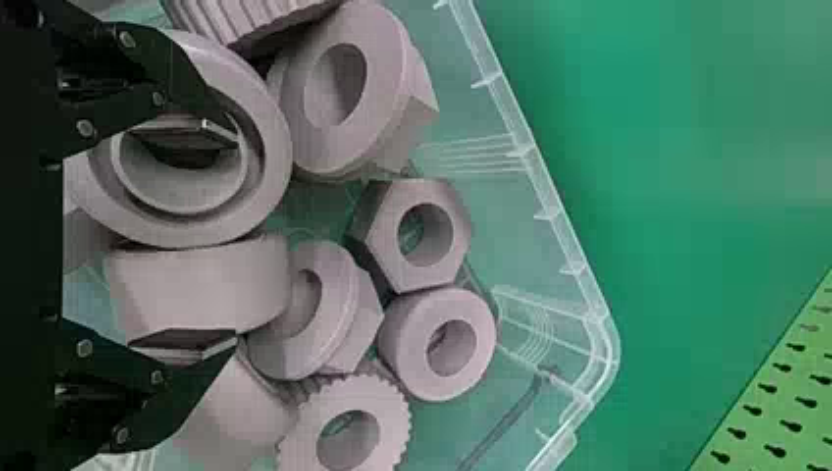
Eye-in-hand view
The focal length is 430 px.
Write the position of the toothed gear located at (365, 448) relative to the camera as x, y, z, in centimetres, using the axes x right, y up, z backward. -4.2, -16.8, -33.8
Determine the 3D coordinates of the gray hex nut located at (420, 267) in the camera frame, defined as x right, y up, z backward, and express them in centimetres. 0.2, -2.2, -33.3
